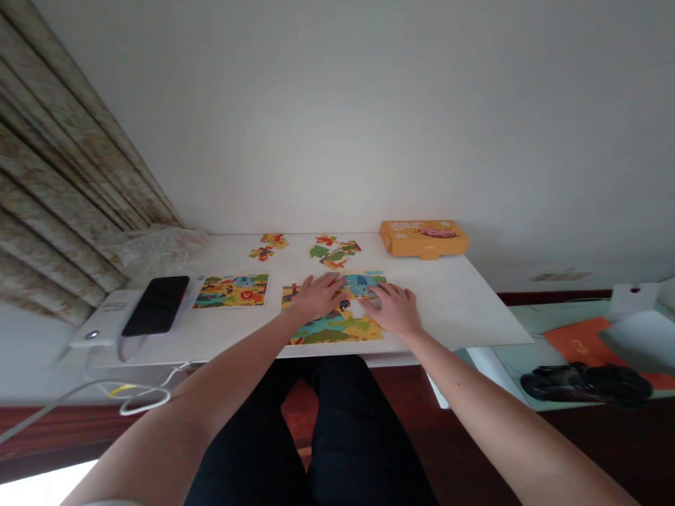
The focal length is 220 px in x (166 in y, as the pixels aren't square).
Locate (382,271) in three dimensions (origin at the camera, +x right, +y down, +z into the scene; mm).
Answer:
(119, 66, 589)

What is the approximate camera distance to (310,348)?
16.50 inches

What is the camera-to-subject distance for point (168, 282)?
50.0 centimetres

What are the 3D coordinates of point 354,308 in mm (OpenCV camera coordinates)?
(38, 167, 493)

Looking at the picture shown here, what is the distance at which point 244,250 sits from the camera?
0.633 m

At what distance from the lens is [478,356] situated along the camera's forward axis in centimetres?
69.2

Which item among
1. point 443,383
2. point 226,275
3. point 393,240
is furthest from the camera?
point 393,240

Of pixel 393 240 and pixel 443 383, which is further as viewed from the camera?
pixel 393 240

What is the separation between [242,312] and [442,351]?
0.400m

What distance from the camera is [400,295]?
0.486m

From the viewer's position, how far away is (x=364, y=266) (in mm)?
597

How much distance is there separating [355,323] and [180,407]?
0.314 meters

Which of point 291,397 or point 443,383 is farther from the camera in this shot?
point 291,397

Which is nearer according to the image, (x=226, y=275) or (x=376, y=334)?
(x=376, y=334)

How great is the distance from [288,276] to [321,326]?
0.612 feet

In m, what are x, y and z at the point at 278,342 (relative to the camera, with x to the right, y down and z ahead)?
(-0.095, 0.193, 0.351)

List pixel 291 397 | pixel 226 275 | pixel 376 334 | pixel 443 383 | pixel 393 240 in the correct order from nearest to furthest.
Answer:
pixel 443 383 < pixel 376 334 < pixel 226 275 < pixel 393 240 < pixel 291 397

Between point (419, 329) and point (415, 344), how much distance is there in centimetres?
4.0

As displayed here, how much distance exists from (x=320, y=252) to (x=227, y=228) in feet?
1.059

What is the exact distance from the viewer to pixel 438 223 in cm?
68.7

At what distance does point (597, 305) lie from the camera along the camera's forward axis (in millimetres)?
914

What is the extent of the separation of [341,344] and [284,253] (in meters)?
0.351

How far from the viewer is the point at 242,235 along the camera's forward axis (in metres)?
0.673
